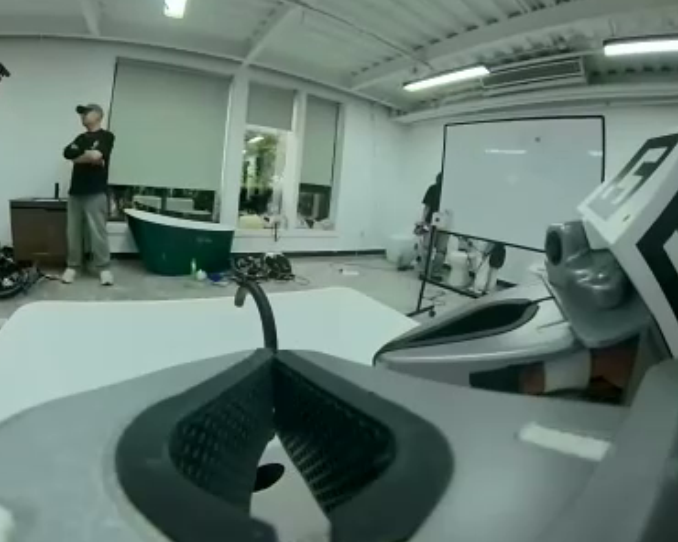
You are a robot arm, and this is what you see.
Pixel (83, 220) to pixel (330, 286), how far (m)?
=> 2.59 m
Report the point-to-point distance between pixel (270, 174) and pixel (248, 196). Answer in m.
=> 0.46 m
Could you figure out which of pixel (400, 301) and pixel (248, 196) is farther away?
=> pixel (248, 196)
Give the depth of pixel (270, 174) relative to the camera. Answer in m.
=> 3.66 m
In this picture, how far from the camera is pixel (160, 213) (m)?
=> 2.92 m
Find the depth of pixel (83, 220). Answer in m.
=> 1.77 m
